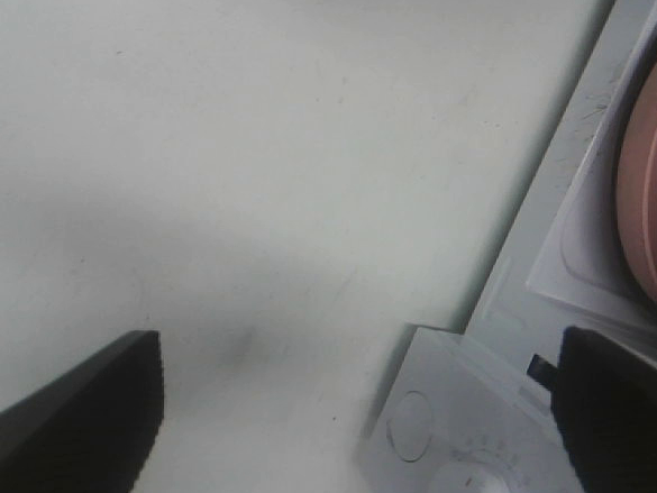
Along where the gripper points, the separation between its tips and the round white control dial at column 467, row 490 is 0.09 m.
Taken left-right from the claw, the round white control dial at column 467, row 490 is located 0.05 m to the right.
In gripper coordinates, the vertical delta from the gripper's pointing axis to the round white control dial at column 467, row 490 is 0.13 m down.
